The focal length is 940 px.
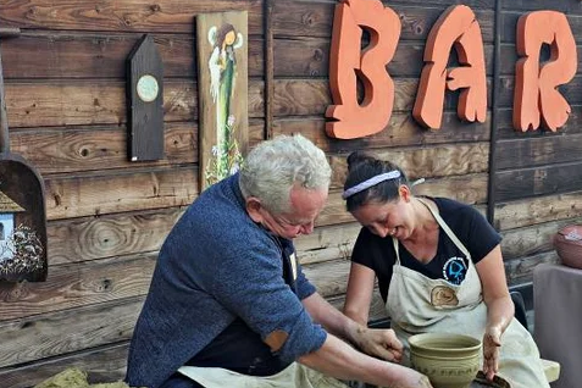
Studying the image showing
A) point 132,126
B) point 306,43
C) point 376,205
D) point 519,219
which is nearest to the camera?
point 376,205

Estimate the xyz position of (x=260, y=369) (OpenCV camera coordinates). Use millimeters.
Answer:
(-95, 545, 2887)

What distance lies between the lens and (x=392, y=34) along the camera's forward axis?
16.9 ft

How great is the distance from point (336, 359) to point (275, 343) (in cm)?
18

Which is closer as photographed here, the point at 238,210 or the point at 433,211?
the point at 238,210

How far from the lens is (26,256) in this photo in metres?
3.61

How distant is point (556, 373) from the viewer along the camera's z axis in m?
3.61

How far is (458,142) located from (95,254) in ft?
8.51

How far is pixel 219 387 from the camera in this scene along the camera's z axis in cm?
272

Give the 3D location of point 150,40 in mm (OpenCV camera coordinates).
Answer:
(-600, -650, 4004)

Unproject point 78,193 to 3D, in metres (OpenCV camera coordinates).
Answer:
(-0.88, 0.00, 3.85)

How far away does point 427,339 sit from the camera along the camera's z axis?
3.01m

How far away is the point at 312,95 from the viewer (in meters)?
4.83

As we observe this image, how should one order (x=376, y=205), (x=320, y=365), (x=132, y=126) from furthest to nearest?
(x=132, y=126)
(x=376, y=205)
(x=320, y=365)

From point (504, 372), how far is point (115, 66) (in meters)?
1.99

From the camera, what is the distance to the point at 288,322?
8.65ft

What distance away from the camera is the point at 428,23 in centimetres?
545

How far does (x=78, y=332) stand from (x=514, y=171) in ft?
10.8

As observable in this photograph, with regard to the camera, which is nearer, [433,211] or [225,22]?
[433,211]

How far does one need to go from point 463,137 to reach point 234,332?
324 cm

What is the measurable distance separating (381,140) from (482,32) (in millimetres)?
1120

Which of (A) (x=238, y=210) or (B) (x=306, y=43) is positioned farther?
(B) (x=306, y=43)

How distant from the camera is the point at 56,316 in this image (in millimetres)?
3835
